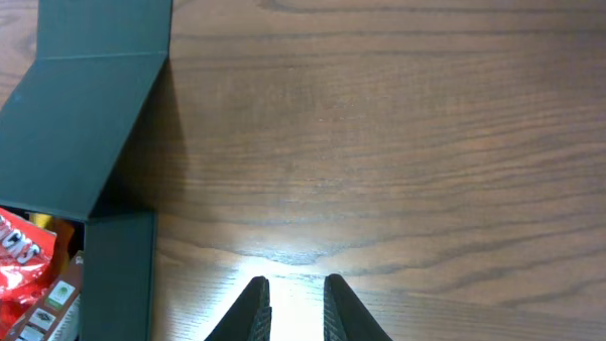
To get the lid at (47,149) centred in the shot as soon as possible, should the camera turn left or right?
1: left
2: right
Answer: 1: left
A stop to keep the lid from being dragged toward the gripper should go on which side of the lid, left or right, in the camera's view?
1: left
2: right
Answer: 2: right
